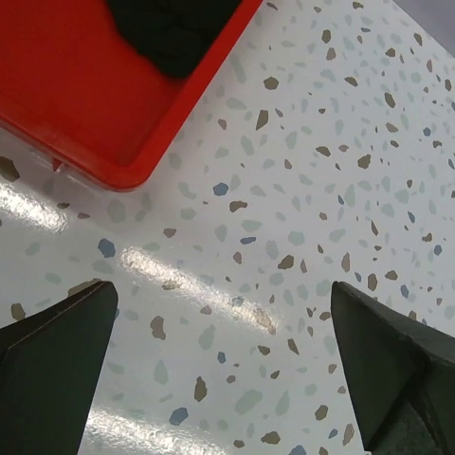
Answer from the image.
### Is the black cloth at (172, 32) found on the right side of the jaws from the camera's view?
no

### I need the approach-axis distance from the fingertips to the black cloth at (172, 32). A rough figure will do. Tell me briefly.
0.26 m more.

